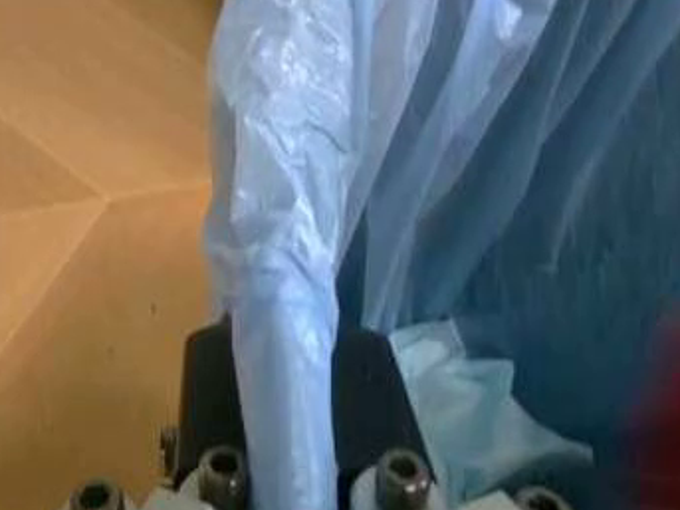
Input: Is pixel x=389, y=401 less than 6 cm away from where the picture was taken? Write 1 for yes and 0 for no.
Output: 0
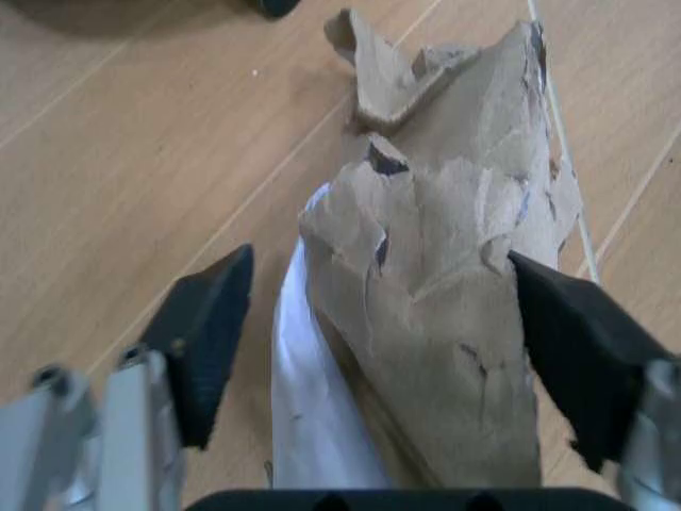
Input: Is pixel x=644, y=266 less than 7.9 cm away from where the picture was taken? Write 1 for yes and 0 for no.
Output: 0
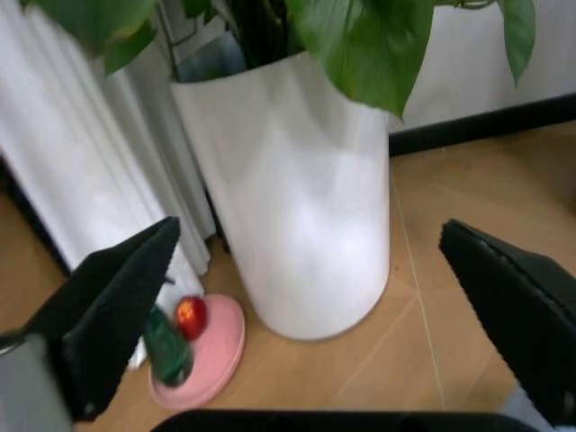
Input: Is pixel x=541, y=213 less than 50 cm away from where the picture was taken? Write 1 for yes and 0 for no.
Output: 0
